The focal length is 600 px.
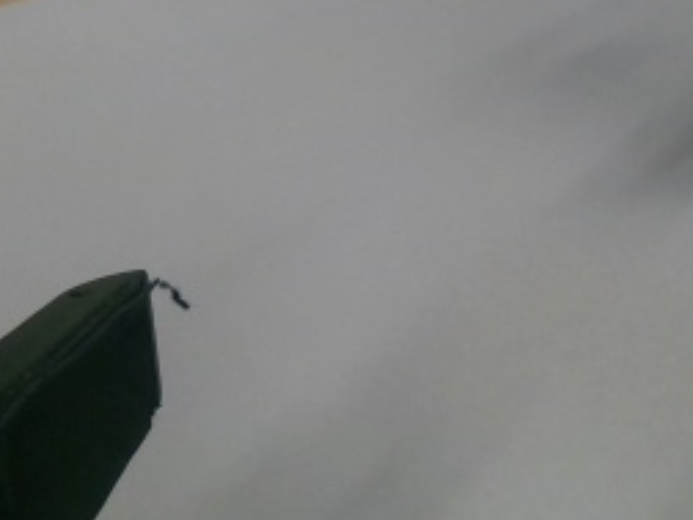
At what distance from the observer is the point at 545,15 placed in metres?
0.38

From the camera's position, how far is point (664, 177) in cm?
27.1

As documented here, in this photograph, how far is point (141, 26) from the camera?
1.127 feet

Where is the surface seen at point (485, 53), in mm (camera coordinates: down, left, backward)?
(-119, -81, -341)

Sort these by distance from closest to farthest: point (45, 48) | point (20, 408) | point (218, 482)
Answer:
point (20, 408) → point (218, 482) → point (45, 48)

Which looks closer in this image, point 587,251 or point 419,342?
point 419,342

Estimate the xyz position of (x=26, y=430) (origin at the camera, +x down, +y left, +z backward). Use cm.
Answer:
(1.8, 3.3, -6.3)

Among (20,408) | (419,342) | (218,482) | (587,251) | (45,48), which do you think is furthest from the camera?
(45,48)

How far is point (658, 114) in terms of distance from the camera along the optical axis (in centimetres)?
30.8

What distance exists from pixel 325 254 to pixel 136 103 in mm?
136

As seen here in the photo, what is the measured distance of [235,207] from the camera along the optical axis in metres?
0.25

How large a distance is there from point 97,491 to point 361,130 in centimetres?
23.0

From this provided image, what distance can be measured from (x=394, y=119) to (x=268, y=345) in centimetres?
14.2

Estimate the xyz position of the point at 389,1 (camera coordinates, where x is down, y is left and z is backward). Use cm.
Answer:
(-16.6, -2.8, -38.1)

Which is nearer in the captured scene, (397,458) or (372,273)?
(397,458)

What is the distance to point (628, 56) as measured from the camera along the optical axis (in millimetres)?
349

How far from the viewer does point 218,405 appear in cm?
18.7

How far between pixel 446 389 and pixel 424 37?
9.22 inches

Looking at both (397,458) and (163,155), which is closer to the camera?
(397,458)

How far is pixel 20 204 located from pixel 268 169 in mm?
100

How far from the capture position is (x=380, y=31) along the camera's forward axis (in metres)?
0.35

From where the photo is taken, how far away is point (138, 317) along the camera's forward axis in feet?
0.28

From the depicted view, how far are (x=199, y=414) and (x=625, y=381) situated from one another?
14.0cm
